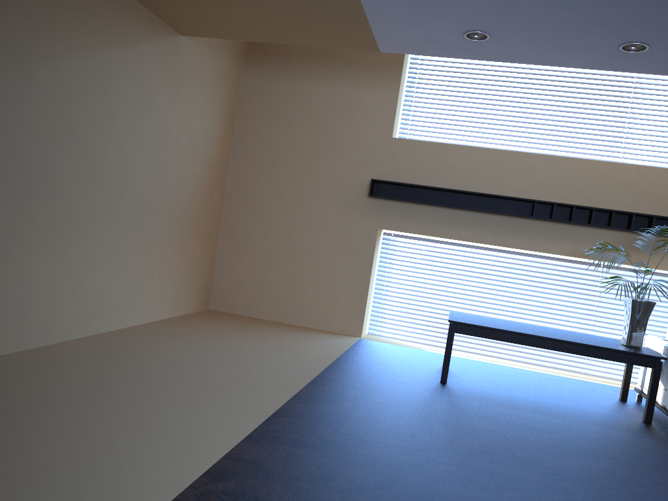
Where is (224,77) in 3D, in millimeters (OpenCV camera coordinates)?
(-1346, -2308, 7083)

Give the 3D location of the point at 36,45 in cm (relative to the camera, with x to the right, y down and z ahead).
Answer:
(-210, -156, 410)

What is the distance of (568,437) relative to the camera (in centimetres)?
431

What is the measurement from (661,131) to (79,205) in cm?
644

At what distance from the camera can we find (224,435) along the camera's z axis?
332 centimetres

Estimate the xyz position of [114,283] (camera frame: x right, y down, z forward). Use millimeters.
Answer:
(-2085, 168, 5494)

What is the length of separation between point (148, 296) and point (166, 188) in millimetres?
1167

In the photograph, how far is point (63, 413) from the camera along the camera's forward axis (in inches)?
130

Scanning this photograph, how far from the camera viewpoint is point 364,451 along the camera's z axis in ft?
11.2

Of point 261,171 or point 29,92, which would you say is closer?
point 29,92

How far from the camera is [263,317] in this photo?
7594mm

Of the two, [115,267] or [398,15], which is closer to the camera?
[398,15]

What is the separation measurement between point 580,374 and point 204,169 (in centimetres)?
520

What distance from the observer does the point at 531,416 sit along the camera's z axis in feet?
15.6

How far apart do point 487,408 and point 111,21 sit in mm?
4510

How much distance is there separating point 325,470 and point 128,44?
409 centimetres

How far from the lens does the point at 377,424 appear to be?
3.94 metres

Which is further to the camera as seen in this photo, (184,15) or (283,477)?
(184,15)

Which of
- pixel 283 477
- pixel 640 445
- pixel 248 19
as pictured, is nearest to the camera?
pixel 283 477

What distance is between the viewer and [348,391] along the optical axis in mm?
4683

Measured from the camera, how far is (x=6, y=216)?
4.08m

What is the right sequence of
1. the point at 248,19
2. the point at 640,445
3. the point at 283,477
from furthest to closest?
1. the point at 248,19
2. the point at 640,445
3. the point at 283,477

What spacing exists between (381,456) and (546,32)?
11.2 ft
